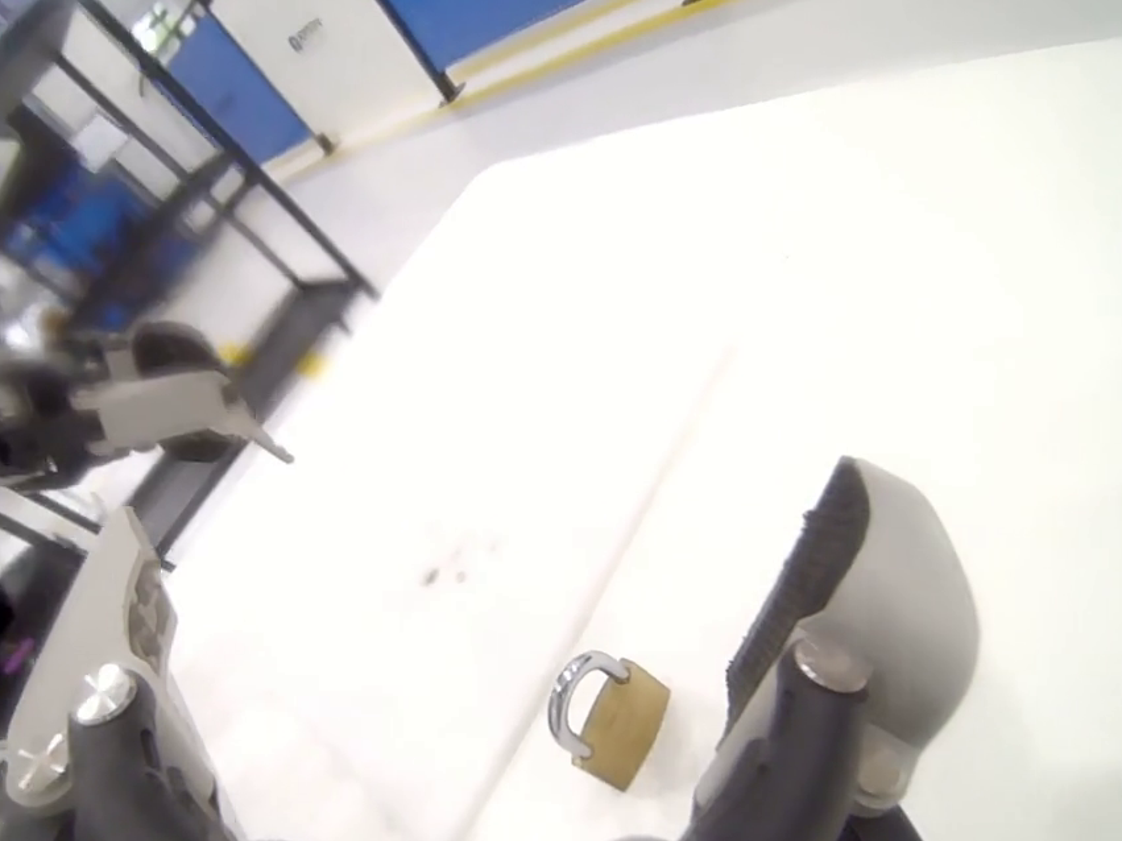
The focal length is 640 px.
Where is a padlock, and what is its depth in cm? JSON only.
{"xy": [615, 720], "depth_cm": 24.2}
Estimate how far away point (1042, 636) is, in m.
0.190
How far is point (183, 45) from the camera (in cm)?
316.1
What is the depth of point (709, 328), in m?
0.353
